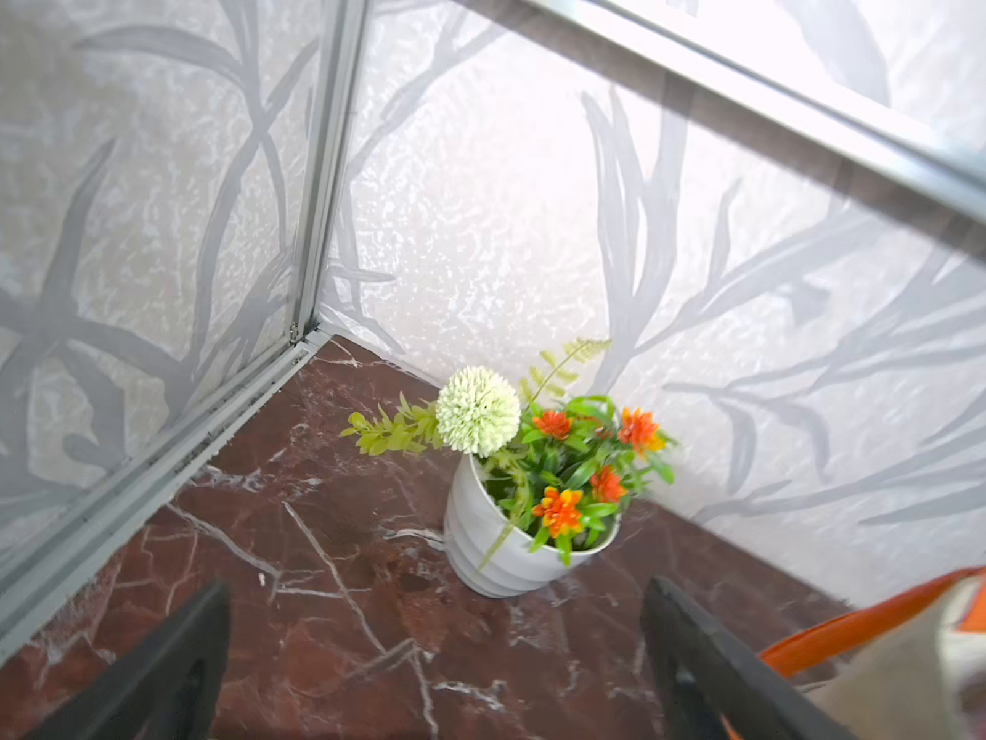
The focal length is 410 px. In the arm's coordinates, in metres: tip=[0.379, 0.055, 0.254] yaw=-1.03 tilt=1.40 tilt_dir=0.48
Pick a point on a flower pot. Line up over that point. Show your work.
Flower pot: pixel (517, 550)
Going straight down, the gripper lands: below the image
Gap right in the image ~ 0.114 m
Gap up in the image ~ 0.112 m
Image right, in the arm's axes = (cos(yaw), sin(yaw)) = (cos(-1.03), sin(-1.03)) = (0.515, -0.857)
Image up, in the arm's axes = (-sin(yaw), cos(yaw)) = (0.857, 0.515)
Move = gap right * image right + gap up * image up = 0.114 * (0.515, -0.857) + 0.112 * (0.857, 0.515) = (0.155, -0.040) m
Target = tip + move = (0.379, 0.055) + (0.155, -0.040) = (0.534, 0.015) m
Length of the move = sqrt(0.155**2 + (-0.040)**2) = 0.160 m
Already lined up (within 0.02 m)? 0.160 >= 0.02, so no
